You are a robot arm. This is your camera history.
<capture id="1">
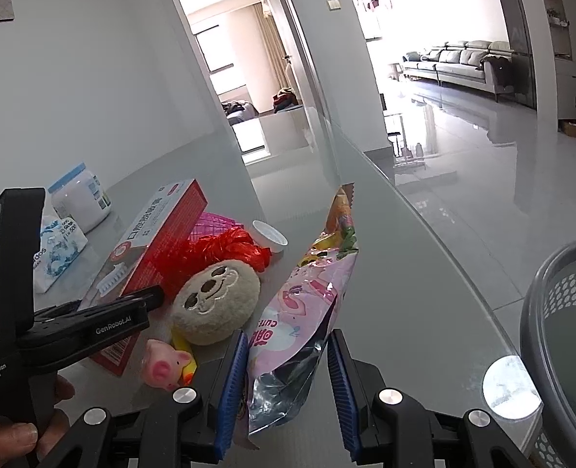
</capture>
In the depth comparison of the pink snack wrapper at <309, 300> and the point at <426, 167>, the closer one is the pink snack wrapper at <309, 300>.
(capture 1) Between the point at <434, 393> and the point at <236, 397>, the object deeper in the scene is the point at <434, 393>.
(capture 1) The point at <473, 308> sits 18 cm from the camera.
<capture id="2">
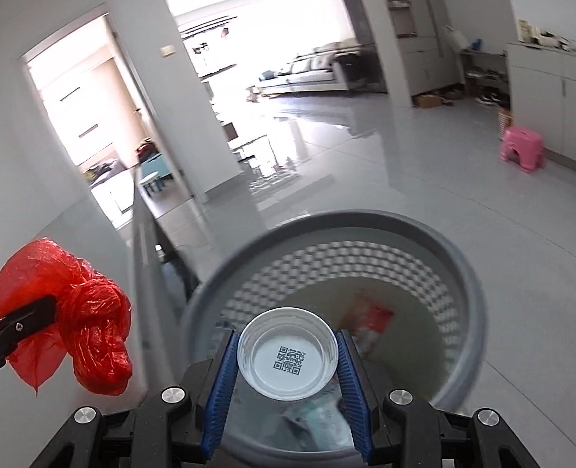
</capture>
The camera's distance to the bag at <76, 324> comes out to 14 cm.
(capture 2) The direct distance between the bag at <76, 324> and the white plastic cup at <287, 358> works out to 13 cm.
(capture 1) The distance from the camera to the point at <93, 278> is 41 cm.
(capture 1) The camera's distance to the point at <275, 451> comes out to 14 cm.
